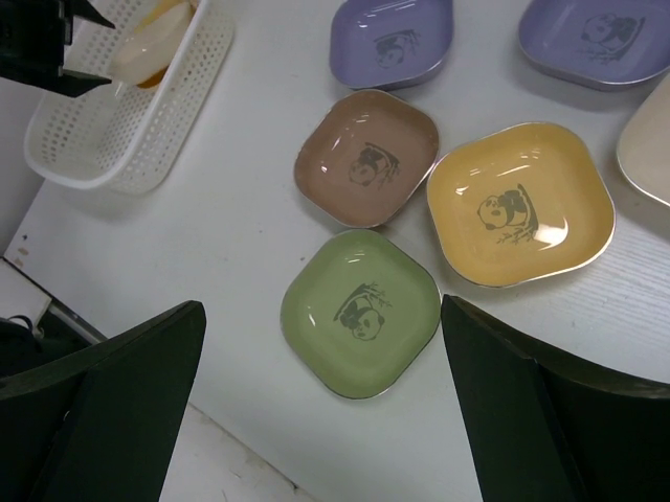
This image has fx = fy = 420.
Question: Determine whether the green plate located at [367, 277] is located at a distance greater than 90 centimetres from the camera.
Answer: no

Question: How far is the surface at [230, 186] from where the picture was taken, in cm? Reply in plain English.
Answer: The surface at [230, 186] sits 53.5 centimetres from the camera.

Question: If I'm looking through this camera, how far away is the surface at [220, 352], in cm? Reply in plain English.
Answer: From where the picture was taken, the surface at [220, 352] is about 47.6 centimetres away.

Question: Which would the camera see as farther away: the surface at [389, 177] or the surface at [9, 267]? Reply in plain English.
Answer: Of the surface at [389, 177] and the surface at [9, 267], the camera is farther from the surface at [9, 267].

